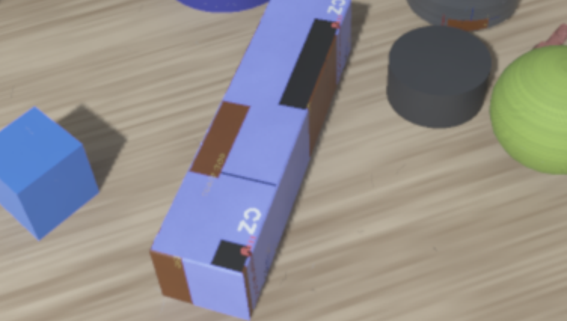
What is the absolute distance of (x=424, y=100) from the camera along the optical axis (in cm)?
42.2

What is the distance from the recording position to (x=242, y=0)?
0.50 metres

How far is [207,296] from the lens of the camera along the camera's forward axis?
36.5 cm

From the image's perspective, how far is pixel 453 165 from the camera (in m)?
0.42

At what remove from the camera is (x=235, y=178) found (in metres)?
0.37

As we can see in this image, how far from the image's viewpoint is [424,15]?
47.9cm

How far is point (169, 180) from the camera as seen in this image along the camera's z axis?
423 mm
